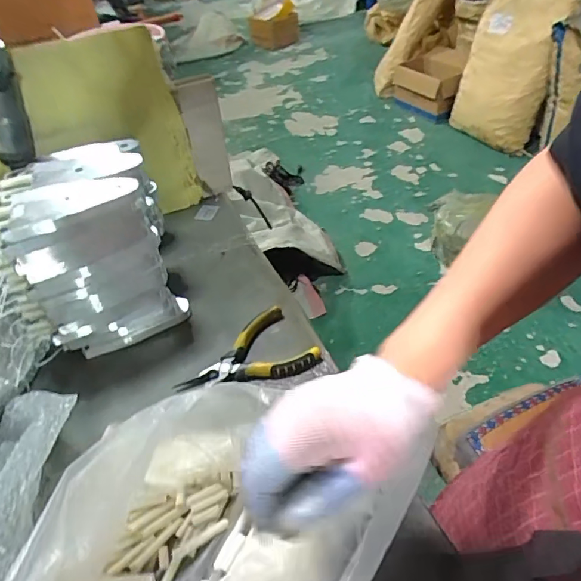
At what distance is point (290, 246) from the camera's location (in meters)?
1.60

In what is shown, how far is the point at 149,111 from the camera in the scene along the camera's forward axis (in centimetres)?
67.7

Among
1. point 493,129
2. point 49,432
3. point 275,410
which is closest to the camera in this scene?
point 275,410

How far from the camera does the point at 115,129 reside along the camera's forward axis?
0.67 meters

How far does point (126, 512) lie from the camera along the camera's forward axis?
1.259 feet

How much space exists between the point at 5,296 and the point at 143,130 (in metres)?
0.32

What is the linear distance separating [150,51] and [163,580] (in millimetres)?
608

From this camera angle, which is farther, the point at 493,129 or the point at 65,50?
the point at 493,129

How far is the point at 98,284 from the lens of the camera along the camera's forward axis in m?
0.51

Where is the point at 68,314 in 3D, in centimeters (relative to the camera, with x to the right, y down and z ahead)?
(-24.2, 2.6, 50.9)

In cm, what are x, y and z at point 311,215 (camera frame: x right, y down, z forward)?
(9.2, -32.7, 204.0)

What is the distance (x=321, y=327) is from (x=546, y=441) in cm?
122.7

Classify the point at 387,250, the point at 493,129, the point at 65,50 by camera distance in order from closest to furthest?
the point at 65,50 → the point at 387,250 → the point at 493,129

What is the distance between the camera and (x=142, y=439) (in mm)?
346

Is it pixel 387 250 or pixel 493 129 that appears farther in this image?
pixel 493 129

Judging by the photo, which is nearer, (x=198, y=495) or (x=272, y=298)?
(x=198, y=495)

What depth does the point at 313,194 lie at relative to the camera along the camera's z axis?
217.6 centimetres

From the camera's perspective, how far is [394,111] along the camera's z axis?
2627mm

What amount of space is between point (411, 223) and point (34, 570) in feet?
5.94

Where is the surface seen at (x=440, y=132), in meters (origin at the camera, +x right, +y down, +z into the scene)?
(0.784, -0.828, 2.445)

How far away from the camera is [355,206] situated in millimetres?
2076

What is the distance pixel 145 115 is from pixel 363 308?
43.10 inches

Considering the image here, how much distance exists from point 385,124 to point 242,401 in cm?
245.6
